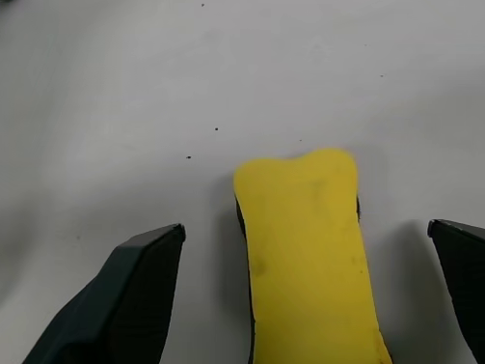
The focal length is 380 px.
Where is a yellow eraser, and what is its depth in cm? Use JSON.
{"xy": [319, 360], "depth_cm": 8.0}
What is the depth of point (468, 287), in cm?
8.6
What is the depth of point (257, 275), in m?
0.09
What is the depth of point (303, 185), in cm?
10.0
